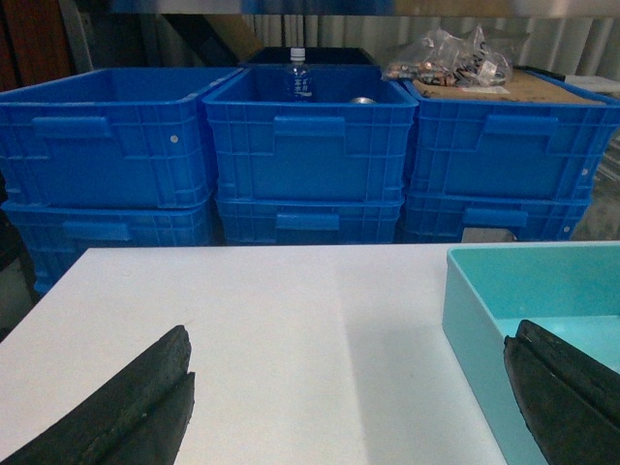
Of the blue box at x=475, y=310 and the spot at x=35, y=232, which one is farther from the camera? The spot at x=35, y=232 is more distant.
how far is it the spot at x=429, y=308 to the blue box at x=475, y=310 Around 137 millimetres, point to point.
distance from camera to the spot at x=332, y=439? Roughly 339 millimetres from the viewpoint.
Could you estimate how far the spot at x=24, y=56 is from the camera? Looks like 811 millimetres.
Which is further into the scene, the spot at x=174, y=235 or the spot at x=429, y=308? I'd go with the spot at x=174, y=235.
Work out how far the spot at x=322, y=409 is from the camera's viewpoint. 364 millimetres or so.
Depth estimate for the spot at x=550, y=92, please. It's about 727 millimetres away.
